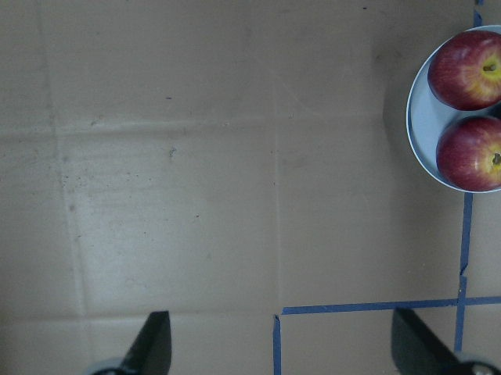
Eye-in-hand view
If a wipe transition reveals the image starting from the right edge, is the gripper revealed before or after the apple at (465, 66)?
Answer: after
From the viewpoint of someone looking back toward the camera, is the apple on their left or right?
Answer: left
